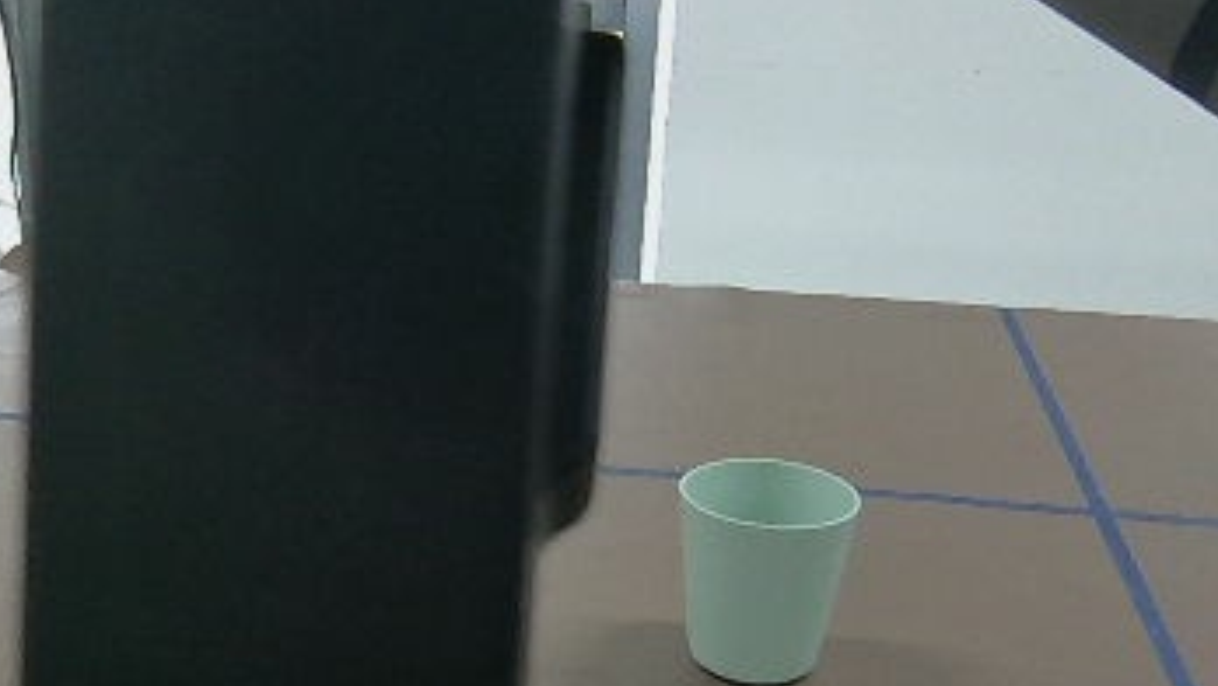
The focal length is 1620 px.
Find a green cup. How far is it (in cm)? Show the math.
Pixel: (768, 526)
Edges: (770, 460), (770, 684)
Size in the image = 684 - 460 = 224 px
Actual size ~ 10.4 cm
Depth = focal length * actual size / size in the image = 1620 * 10.4 / 224 = 75.2 cm
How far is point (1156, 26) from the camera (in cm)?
33.9
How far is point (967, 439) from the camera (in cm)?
100.9
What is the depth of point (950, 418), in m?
1.040
